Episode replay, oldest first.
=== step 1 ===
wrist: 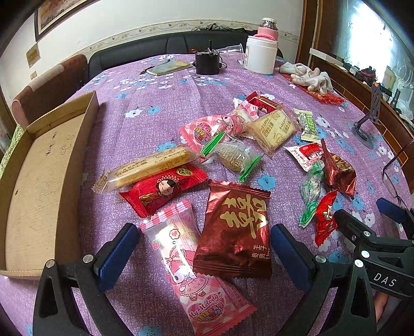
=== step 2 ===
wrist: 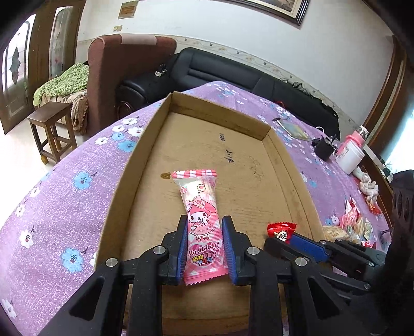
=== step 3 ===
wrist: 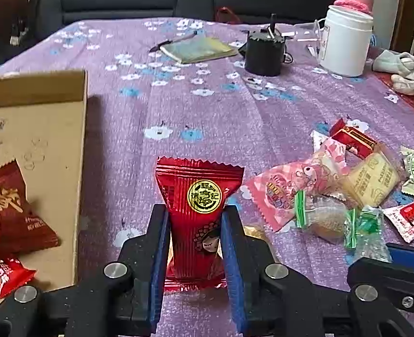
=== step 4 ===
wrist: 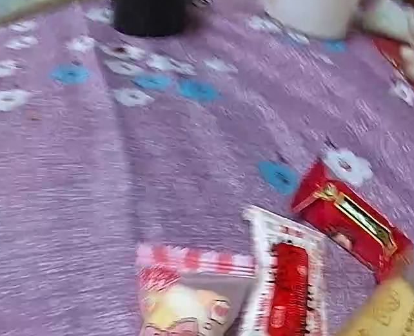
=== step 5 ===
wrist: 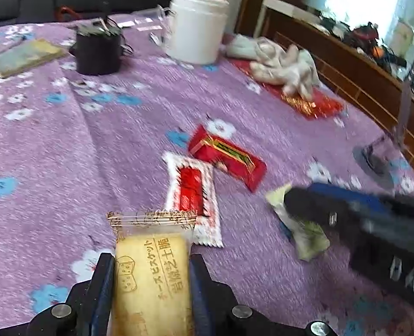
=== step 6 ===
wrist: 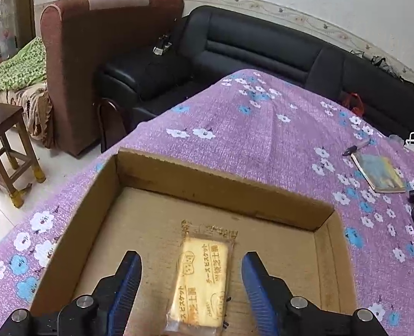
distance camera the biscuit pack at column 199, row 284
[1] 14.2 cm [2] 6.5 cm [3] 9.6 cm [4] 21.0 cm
1
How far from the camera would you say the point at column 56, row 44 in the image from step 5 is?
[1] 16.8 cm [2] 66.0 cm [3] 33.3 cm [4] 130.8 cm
3
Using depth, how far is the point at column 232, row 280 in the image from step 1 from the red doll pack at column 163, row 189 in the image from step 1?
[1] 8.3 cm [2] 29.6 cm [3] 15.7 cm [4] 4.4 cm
1
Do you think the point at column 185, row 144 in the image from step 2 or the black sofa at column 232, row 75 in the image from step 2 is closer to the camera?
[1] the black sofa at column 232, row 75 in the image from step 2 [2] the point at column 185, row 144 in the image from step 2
2
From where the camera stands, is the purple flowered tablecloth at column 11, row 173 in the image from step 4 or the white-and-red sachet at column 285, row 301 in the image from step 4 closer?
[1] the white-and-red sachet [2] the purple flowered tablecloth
1
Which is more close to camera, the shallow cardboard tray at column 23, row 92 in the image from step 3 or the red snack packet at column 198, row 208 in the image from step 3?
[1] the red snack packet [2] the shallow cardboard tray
1
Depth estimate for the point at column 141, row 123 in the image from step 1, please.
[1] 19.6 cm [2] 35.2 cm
1
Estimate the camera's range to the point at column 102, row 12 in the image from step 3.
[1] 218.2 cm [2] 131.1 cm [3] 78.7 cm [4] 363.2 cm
2
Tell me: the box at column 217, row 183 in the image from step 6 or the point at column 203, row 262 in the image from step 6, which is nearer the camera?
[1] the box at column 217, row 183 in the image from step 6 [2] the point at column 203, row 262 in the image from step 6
2
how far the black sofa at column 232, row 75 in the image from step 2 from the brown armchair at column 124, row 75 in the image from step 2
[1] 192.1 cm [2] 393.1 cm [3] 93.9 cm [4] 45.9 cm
3
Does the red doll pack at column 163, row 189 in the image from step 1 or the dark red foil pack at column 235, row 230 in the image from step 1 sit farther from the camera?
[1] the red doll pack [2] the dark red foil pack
1
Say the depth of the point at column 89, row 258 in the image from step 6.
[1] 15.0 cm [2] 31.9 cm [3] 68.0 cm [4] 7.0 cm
1
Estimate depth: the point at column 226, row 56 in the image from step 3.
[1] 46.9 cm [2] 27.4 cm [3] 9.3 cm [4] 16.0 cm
1
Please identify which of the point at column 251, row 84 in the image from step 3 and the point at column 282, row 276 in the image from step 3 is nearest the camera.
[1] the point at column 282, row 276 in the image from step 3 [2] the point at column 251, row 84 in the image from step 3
1
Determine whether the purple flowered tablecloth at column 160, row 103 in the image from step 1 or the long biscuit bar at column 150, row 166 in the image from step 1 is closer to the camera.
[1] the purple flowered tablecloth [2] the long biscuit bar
2
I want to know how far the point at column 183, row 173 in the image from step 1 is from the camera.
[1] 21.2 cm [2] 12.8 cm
2
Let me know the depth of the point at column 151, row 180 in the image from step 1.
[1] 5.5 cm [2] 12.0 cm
2
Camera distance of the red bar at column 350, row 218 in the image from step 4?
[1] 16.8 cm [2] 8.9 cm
1
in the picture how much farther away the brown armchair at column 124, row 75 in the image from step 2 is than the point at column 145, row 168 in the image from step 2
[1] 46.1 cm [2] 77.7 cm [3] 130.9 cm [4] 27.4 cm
2
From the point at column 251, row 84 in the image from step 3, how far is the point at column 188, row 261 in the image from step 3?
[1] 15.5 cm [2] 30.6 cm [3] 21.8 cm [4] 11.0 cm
2
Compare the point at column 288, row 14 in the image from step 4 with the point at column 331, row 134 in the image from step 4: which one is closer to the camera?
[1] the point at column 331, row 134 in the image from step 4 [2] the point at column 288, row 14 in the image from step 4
1
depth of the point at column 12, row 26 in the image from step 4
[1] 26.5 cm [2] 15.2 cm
1
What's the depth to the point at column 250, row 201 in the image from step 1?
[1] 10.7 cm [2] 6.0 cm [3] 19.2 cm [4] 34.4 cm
1
